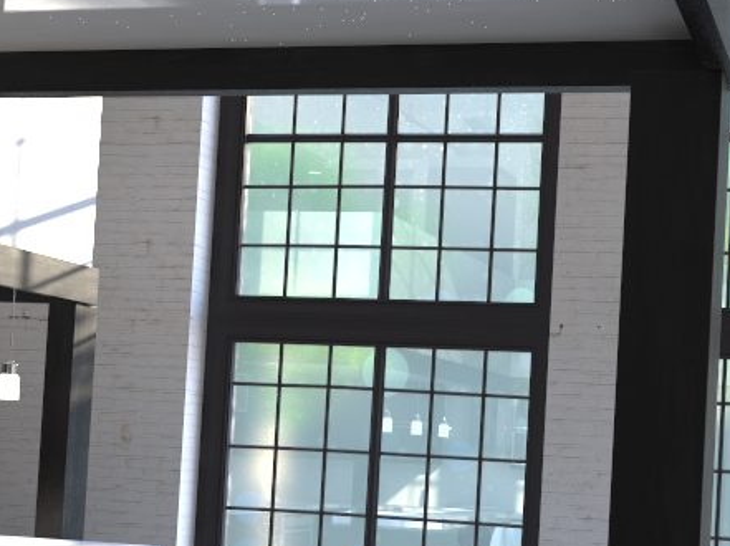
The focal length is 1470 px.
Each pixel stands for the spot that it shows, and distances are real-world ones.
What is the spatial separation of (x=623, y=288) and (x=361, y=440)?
7.42m

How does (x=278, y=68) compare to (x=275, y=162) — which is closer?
(x=278, y=68)

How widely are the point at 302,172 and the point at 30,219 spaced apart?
3.01 meters

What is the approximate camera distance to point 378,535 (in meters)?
9.70

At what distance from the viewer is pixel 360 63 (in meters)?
2.87

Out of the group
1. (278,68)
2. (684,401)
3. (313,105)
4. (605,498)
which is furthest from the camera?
(313,105)

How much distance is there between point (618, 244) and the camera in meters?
9.08

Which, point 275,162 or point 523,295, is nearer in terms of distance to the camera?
point 523,295

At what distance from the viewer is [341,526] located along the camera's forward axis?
9.80 meters

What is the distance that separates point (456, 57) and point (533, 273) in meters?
6.84

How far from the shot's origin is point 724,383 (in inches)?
356

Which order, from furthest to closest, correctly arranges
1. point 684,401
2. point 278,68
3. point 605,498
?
point 605,498, point 278,68, point 684,401

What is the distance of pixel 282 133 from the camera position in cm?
1032

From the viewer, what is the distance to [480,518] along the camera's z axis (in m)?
9.48

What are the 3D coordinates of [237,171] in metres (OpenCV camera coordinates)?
(-0.86, -0.69, 10.33)

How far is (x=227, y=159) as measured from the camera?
10.4 meters

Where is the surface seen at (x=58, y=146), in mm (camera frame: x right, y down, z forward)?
(-1538, -630, 7758)

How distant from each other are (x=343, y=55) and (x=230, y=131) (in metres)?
7.57

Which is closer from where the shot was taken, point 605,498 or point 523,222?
point 605,498

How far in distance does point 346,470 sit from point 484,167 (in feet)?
7.27

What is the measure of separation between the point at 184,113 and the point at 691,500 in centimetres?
813

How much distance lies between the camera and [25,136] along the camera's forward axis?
749 centimetres

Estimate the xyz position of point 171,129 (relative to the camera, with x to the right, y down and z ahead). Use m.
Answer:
(-1.29, -0.95, 10.25)
